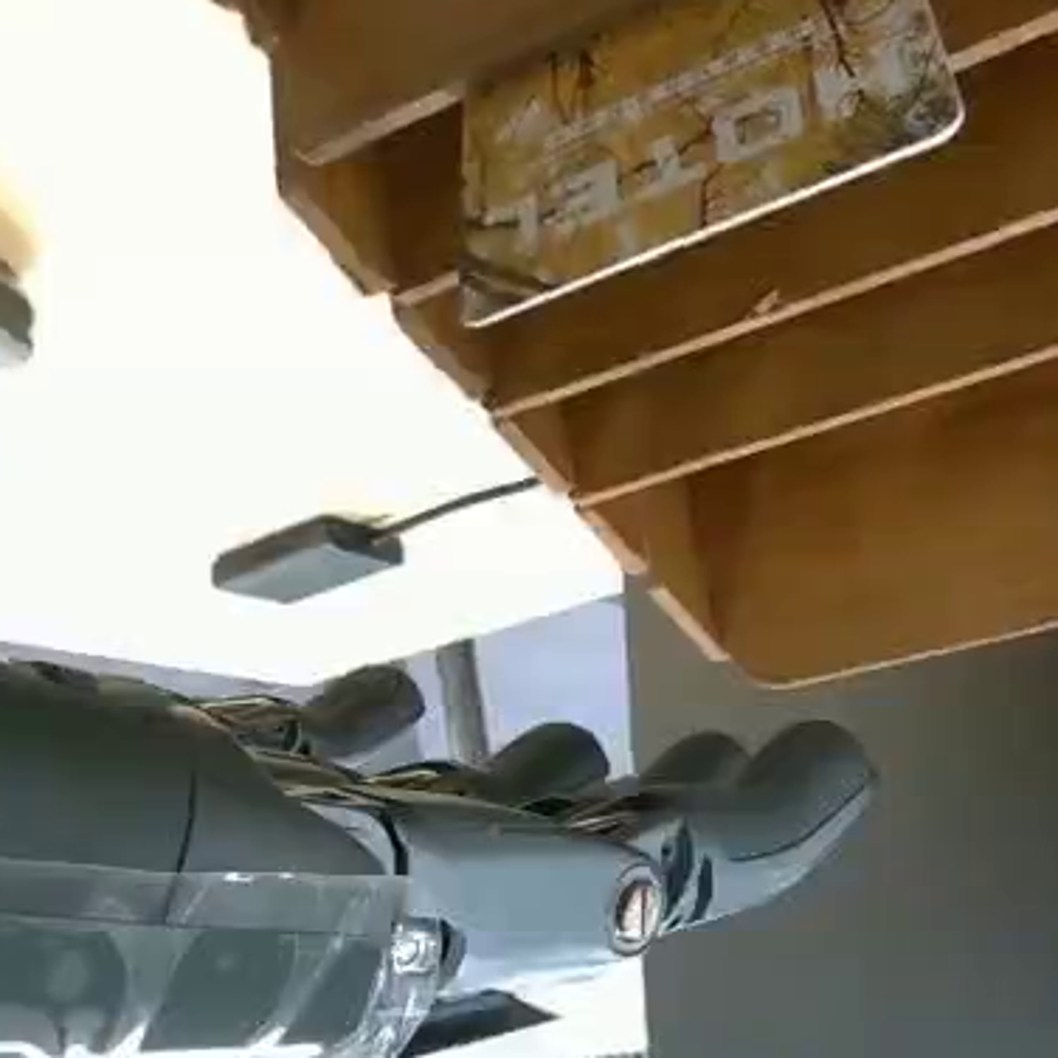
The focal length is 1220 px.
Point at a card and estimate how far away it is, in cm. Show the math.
Pixel: (699, 116)
Opposite edges: (462, 202), (932, 13)
Span in the image = √((932 − 462)² + (202 − 13)²) = 507 px
Real span ≈ 5.4 cm
Distance from the camera = focal length × real span ÷ span in the image = 1220 × 5.4 ÷ 507 = 13.0 cm
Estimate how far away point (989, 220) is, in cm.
16.3
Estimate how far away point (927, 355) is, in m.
0.188
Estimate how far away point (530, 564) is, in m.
0.611
